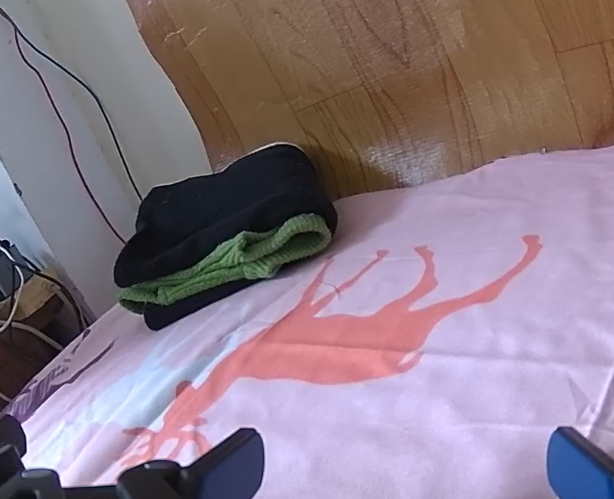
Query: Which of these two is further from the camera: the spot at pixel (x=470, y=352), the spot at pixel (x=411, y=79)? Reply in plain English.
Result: The spot at pixel (x=411, y=79) is more distant.
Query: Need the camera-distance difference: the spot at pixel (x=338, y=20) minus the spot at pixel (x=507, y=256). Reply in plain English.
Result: Something like 147 mm.
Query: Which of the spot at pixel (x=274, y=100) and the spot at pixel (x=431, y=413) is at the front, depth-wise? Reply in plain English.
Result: The closer one is the spot at pixel (x=431, y=413).
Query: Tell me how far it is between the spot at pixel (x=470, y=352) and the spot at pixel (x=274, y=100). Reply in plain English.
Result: Roughly 336 mm.
